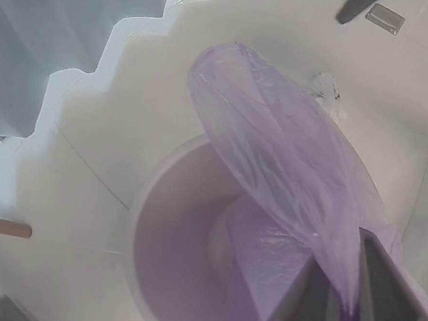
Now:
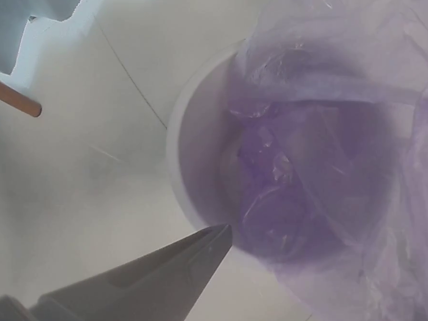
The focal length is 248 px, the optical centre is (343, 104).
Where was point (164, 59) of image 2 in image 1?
[130, 156]
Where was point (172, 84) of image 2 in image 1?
[143, 179]
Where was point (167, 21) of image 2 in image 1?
[125, 115]
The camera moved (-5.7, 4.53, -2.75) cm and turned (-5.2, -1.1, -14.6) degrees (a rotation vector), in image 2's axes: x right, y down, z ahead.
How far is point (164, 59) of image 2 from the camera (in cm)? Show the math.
In image 1: (130, 156)
Lens distortion: too large to triangulate
Depth by eye ~ 41.0 cm
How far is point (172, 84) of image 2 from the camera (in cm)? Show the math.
In image 1: (143, 179)
Lens distortion: too large to triangulate
Depth by eye ~ 40.4 cm
